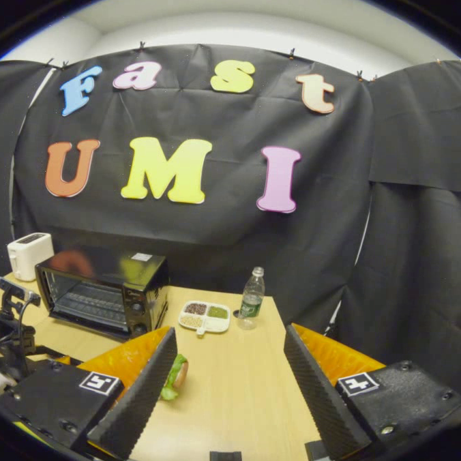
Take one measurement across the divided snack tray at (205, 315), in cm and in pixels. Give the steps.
Actual size ≈ 16.0 cm
Edges: (178, 314), (229, 323)
Apparent size = √((229 − 178)² + (323 − 314)²) = 52 px
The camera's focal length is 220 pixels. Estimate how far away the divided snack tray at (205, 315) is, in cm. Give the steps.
Depth = focal length × actual size ÷ apparent size = 220 × 16.0 ÷ 52 = 67.7 cm
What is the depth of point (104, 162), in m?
0.786
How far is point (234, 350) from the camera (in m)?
0.526
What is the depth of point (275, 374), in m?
0.435
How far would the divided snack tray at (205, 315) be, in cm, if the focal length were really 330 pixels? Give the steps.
Depth = focal length × actual size ÷ apparent size = 330 × 16.0 ÷ 52 = 101.5 cm
